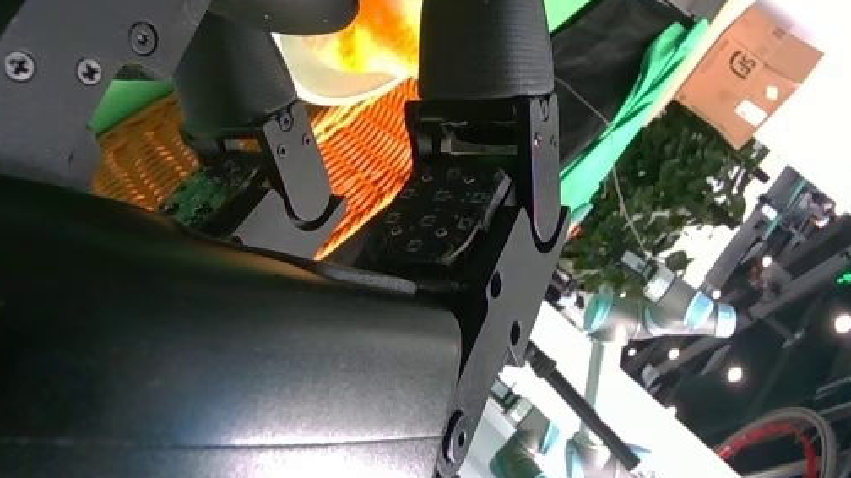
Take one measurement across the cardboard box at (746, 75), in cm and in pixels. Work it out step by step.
Actual size: about 40.5 cm
Edges: (709, 122), (786, 28)
Size in pixels = sqrt((786 - 709)^2 + (122 - 28)^2) = 122 px
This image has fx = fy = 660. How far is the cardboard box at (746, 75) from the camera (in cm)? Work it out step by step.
Depth = focal length * actual size / size in pixels = 660 * 40.5 / 122 = 219.1 cm
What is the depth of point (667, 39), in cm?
128.4
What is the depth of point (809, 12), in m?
2.24
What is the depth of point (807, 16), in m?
2.25
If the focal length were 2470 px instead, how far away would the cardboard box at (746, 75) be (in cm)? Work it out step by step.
Depth = focal length * actual size / size in pixels = 2470 * 40.5 / 122 = 820.0 cm
